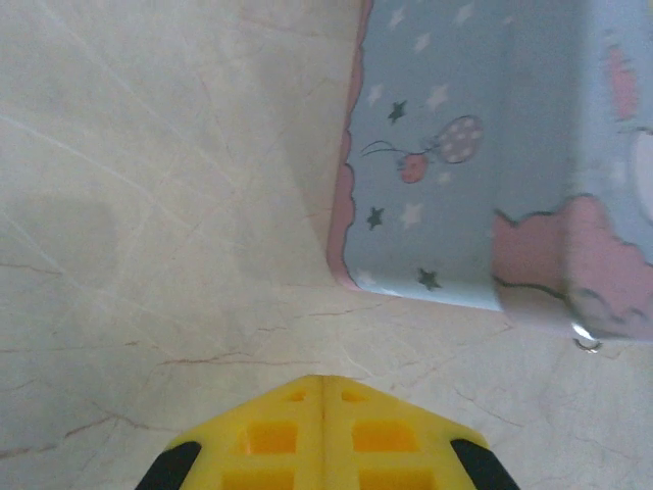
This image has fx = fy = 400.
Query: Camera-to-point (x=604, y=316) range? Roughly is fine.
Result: around 0.07 m
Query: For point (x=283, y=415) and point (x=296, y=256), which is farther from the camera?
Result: point (x=296, y=256)
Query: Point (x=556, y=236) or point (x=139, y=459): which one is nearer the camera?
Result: point (x=556, y=236)
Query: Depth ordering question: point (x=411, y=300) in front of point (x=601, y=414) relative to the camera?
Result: yep
